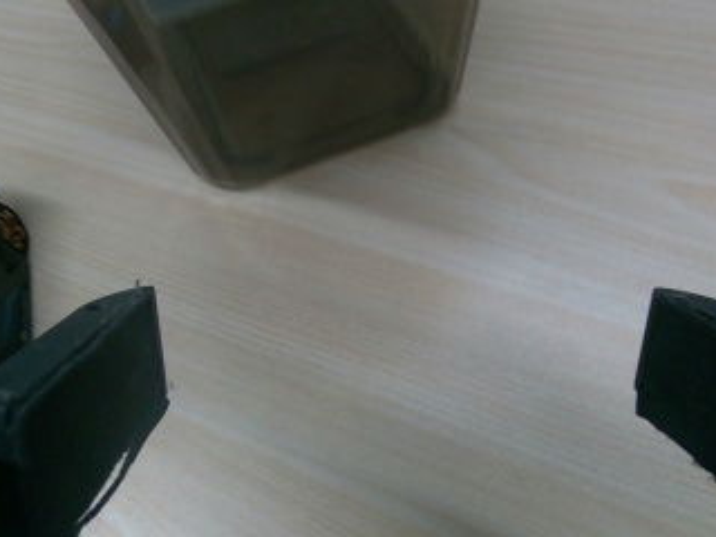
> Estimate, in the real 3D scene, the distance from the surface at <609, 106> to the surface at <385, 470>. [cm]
17.5
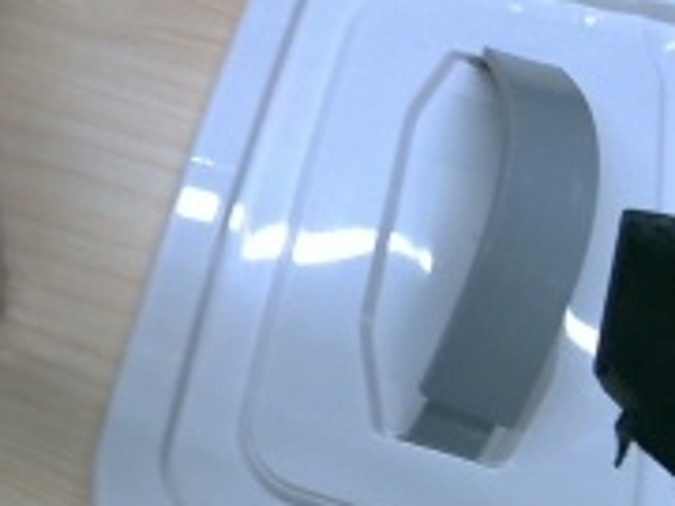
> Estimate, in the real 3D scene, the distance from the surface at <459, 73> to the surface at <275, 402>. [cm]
12.6
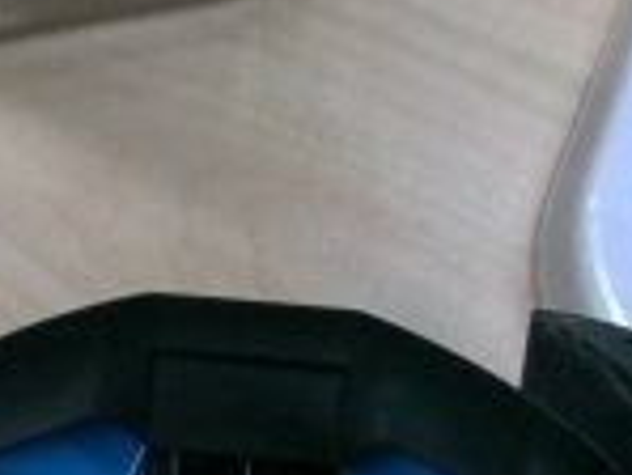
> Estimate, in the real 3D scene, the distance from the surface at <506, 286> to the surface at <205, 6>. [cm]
7.5
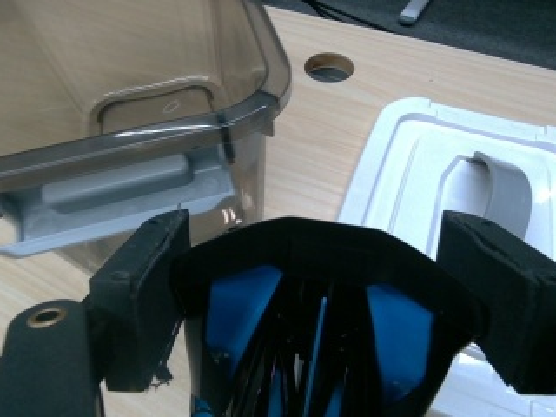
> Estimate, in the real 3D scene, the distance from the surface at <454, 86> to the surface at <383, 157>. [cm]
12.3
